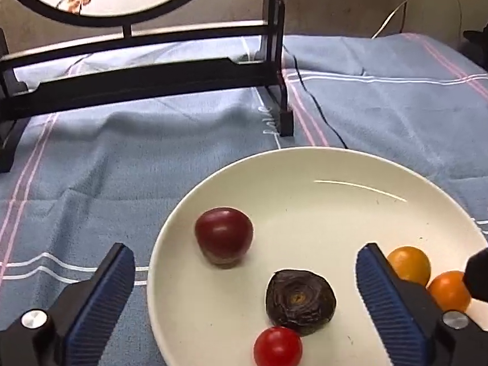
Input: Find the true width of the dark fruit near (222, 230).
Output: 0.039 m
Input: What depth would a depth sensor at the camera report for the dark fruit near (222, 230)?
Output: 0.230 m
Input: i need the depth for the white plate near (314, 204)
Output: 0.298 m
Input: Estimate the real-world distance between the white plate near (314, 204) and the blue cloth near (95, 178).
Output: 0.208 m
